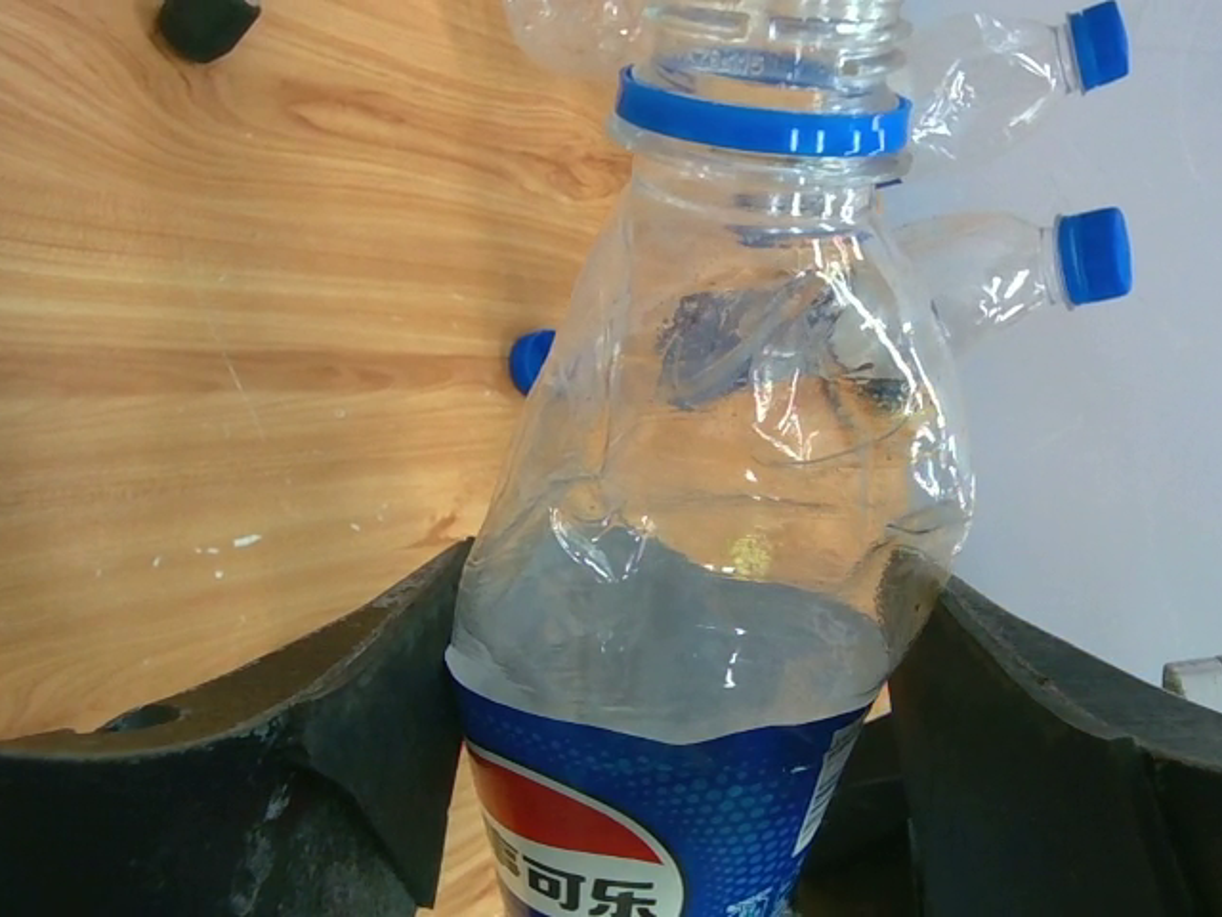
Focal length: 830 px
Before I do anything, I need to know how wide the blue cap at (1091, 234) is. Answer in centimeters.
2.2 cm
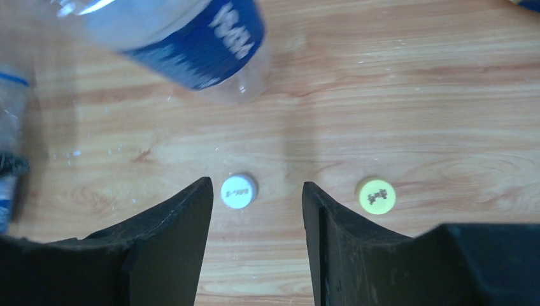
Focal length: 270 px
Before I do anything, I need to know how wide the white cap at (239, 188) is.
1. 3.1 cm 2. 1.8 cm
1.
